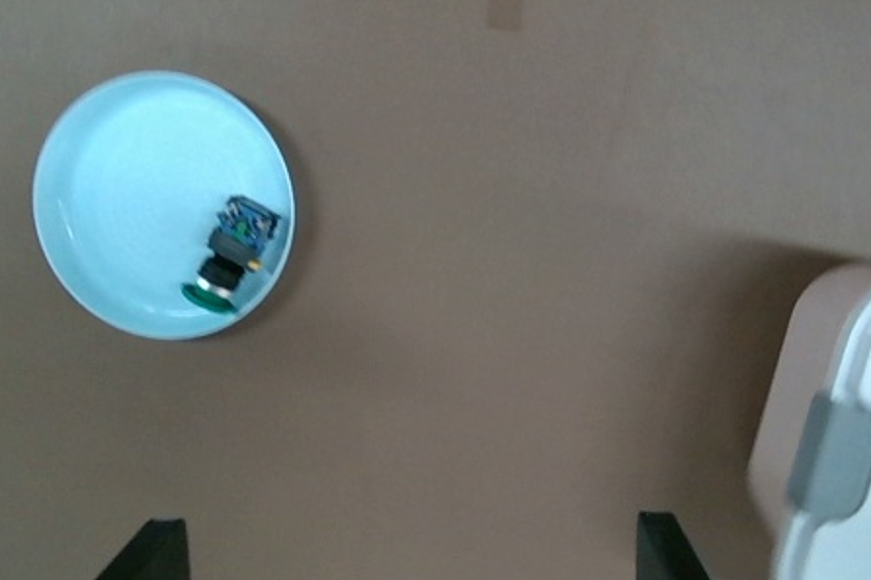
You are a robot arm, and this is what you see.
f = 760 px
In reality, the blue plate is 18.7cm wide.
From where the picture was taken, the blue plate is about 53.8cm away.
